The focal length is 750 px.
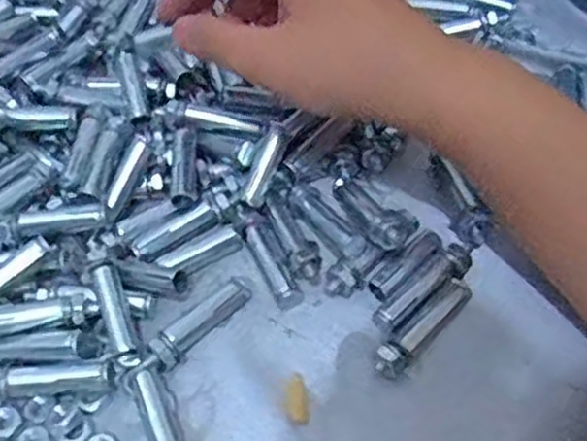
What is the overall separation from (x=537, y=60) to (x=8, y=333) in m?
0.298

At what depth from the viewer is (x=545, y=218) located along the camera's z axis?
291 mm

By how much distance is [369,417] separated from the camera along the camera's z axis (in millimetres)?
296

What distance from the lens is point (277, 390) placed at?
30.7 cm

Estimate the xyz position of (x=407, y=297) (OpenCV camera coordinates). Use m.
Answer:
(0.049, 0.033, 0.322)

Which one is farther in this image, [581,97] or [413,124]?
[581,97]

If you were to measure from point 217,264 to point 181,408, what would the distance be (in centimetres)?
6.7

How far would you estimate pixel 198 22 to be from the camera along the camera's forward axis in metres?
0.316

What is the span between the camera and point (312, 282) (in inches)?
13.12

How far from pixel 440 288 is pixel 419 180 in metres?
0.061

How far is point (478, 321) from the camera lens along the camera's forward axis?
1.044ft

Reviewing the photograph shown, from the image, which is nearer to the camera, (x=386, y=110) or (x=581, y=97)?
(x=386, y=110)

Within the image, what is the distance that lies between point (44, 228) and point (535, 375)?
223 millimetres

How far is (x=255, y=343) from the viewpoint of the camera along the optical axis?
320 millimetres

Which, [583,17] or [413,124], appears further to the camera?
[583,17]

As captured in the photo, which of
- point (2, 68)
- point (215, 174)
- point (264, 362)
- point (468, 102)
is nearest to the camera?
point (468, 102)

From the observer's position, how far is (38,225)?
1.120 ft

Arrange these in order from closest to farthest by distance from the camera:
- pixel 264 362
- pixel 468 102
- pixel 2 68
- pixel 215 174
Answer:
1. pixel 468 102
2. pixel 264 362
3. pixel 215 174
4. pixel 2 68

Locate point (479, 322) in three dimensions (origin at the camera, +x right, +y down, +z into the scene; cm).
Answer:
(7.9, 4.3, 31.8)

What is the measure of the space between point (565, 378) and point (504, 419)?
1.23 inches

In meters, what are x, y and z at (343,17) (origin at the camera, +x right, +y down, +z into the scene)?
(0.019, -0.078, 0.289)

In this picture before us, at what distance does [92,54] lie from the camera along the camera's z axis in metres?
0.416

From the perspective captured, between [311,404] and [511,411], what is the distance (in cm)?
7.9
